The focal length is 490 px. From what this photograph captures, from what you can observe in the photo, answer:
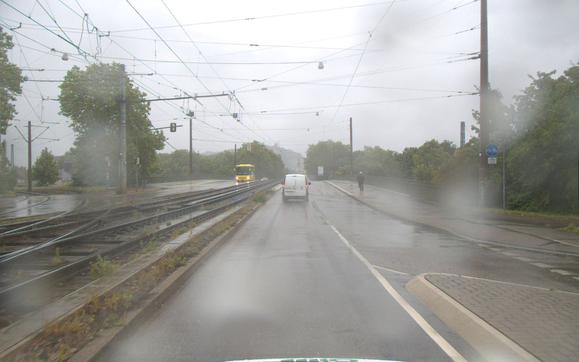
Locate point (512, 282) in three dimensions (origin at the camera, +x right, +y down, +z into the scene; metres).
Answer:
(2.97, 1.36, 6.64)

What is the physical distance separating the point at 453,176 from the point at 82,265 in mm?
23230

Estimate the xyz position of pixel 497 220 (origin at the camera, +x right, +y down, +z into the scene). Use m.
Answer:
(7.37, 1.49, 17.69)

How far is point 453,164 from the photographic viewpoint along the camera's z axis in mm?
27566

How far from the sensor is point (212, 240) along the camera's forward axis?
11282mm

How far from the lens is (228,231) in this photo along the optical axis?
12.9 m

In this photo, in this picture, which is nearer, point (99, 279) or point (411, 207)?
point (99, 279)

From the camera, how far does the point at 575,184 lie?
20537 millimetres

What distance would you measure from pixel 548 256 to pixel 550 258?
0.32 m

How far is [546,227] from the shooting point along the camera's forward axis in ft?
50.8

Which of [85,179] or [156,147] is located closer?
[85,179]

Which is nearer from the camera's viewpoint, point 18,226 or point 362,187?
point 18,226

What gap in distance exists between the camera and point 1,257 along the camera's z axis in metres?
9.24

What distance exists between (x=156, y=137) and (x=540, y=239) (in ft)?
172

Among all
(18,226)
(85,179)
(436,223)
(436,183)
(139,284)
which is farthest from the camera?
(85,179)

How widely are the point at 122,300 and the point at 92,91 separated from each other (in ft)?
200

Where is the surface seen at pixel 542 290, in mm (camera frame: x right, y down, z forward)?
(3155, 1359, 6183)

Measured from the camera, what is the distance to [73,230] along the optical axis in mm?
13506

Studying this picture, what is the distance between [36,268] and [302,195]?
23.8 meters

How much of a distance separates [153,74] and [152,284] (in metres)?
16.5

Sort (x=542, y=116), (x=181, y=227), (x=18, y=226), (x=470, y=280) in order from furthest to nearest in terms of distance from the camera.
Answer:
(x=542, y=116) → (x=18, y=226) → (x=181, y=227) → (x=470, y=280)

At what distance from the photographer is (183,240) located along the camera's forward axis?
10199 millimetres

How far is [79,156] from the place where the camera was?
5957 cm
